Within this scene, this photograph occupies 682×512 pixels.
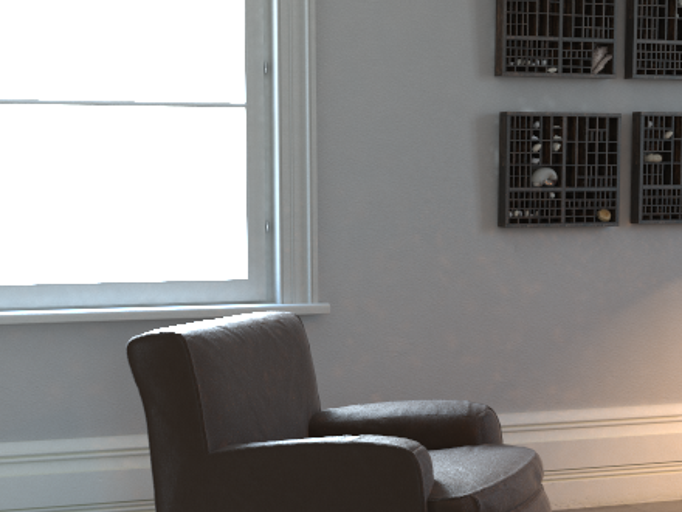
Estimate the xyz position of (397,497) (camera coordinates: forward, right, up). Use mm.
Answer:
(3163, 127, -549)

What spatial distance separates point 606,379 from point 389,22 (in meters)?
1.55

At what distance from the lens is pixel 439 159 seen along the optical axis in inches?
194

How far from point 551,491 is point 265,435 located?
180cm

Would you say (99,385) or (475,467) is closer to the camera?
(475,467)

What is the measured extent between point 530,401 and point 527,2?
4.72ft

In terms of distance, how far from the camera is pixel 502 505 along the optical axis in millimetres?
3259

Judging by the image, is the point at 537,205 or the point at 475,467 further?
the point at 537,205

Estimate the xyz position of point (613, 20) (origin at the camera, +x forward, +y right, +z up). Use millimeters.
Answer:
(5107, 991, 860)

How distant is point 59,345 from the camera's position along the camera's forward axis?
4440 millimetres

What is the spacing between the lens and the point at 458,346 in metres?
4.97

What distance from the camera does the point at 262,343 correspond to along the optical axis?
3703 mm

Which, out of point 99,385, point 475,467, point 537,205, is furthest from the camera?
point 537,205

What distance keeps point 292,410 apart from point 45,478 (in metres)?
1.05

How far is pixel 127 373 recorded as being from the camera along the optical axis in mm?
4527

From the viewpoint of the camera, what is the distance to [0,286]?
4.40 m

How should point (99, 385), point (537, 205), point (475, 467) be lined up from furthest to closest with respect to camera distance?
point (537, 205) → point (99, 385) → point (475, 467)

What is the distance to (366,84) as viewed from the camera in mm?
4821

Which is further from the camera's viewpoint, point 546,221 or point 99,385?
point 546,221

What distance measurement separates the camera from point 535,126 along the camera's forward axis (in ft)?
16.4

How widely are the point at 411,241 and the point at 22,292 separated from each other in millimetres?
1380

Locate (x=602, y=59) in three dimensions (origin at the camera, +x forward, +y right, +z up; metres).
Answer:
(5.15, 0.96, 0.73)

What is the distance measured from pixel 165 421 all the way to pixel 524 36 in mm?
2279
